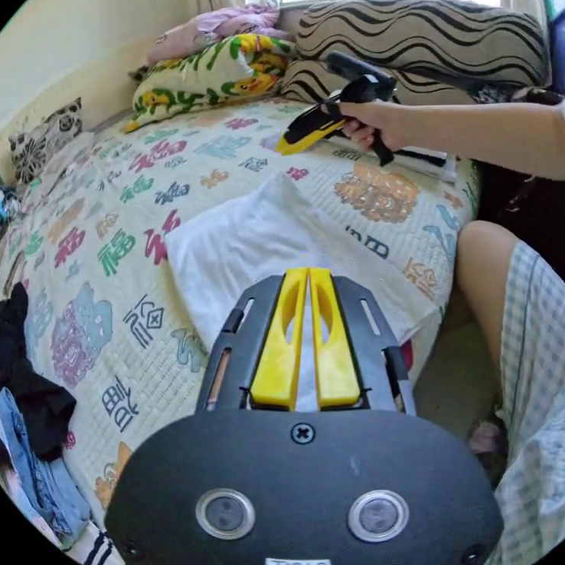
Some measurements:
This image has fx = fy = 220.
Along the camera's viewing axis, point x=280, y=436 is 1.9 inches out.
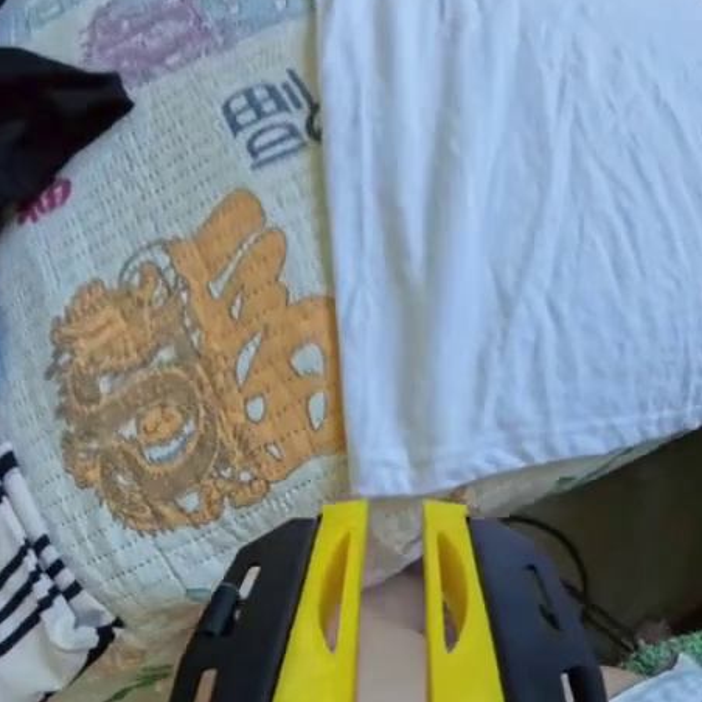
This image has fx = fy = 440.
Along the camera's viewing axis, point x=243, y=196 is 10.0 inches out.
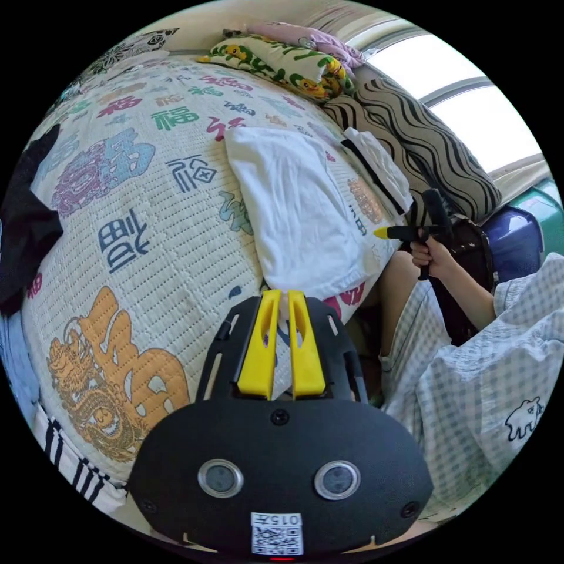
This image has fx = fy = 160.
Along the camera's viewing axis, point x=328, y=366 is 2.7 inches out.
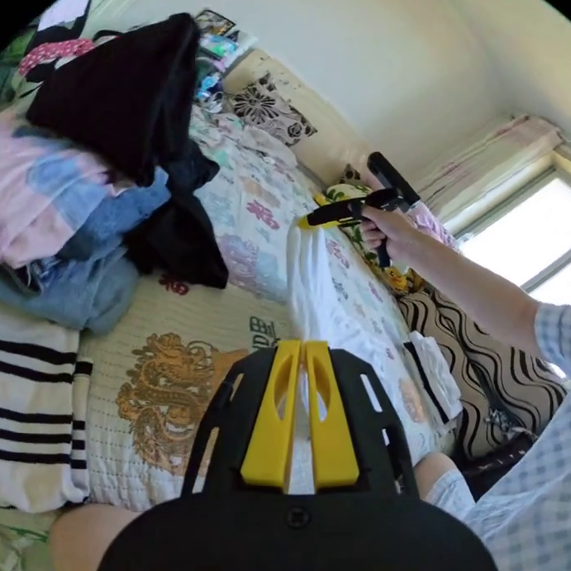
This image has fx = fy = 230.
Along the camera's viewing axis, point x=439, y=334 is 40.7 inches out.
